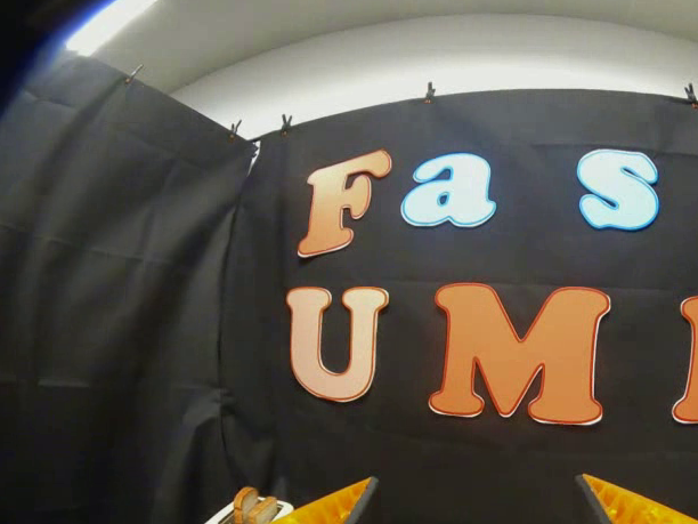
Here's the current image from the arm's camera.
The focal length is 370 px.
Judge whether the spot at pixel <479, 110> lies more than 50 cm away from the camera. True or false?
True.

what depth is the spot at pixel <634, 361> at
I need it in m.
Close to 0.50 m.

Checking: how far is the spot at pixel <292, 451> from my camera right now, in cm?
Close to 89 cm.

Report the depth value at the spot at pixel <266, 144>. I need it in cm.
Roughly 125 cm from the viewpoint.

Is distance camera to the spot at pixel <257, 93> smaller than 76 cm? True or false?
False.

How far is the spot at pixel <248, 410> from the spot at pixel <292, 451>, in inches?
Looks like 7 in.

